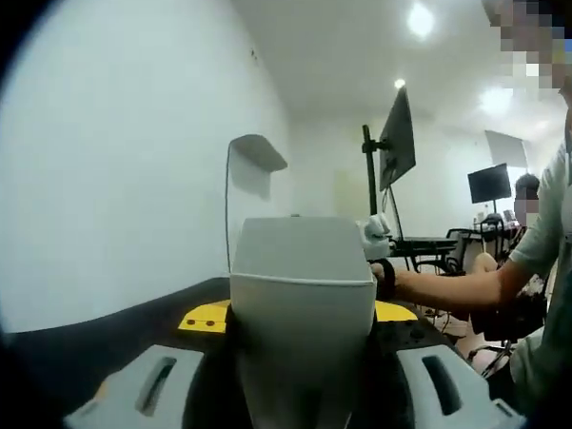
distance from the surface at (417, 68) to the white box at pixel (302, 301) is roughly 2346 mm
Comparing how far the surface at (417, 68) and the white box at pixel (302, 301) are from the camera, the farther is the surface at (417, 68).
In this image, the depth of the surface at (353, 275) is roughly 79 mm.
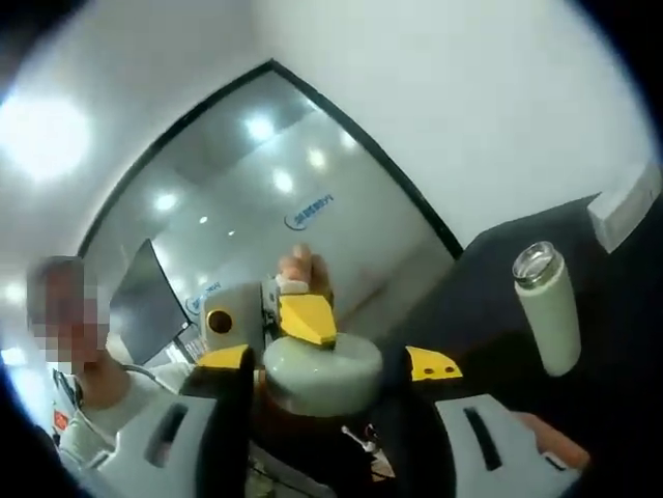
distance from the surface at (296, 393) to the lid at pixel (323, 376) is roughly 14 mm
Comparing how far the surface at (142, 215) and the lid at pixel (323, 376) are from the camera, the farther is the surface at (142, 215).
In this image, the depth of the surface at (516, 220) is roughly 519 mm.
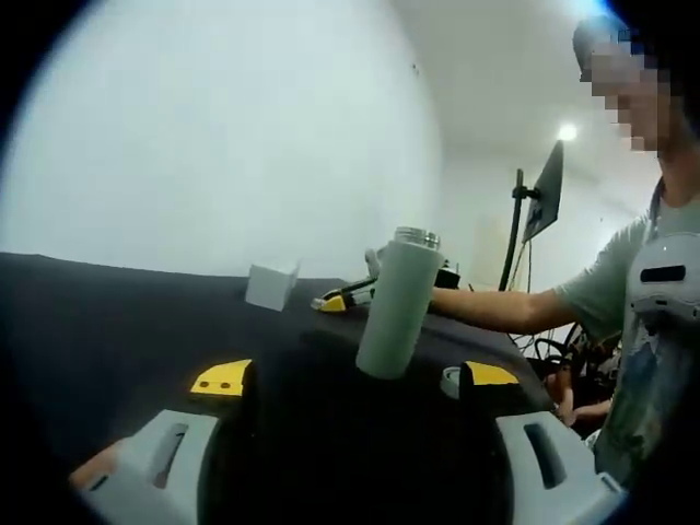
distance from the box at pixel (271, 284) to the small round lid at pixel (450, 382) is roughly 295 mm
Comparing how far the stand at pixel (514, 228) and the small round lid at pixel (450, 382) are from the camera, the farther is the stand.
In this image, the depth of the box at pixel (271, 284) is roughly 360 mm.
